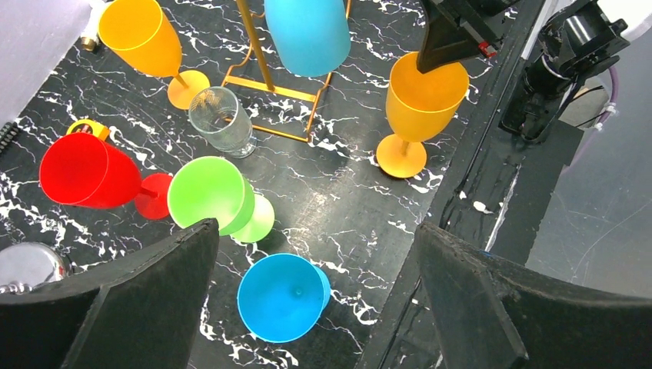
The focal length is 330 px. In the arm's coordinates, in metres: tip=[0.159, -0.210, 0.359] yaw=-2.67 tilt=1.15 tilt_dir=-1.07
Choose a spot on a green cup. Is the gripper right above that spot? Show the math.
Green cup: pixel (211, 191)
Where the gripper would land: (331, 264)
Gap right in the image ≈ -0.138 m
Gap up in the image ≈ 0.078 m
Image right, in the arm's axes = (cos(yaw), sin(yaw)) = (cos(-2.67), sin(-2.67)) = (-0.891, -0.454)
Image up, in the arm's axes = (-sin(yaw), cos(yaw)) = (0.454, -0.891)
Move = gap right * image right + gap up * image up = -0.138 * (-0.891, -0.454) + 0.078 * (0.454, -0.891) = (0.158, -0.007) m
New position = tip + move = (0.159, -0.210) + (0.158, -0.007) = (0.317, -0.217) m
Distance to move = sqrt(0.158^2 + (-0.007)^2) = 0.158 m
Lined up (within 0.02 m)? 0.158 >= 0.02, so no
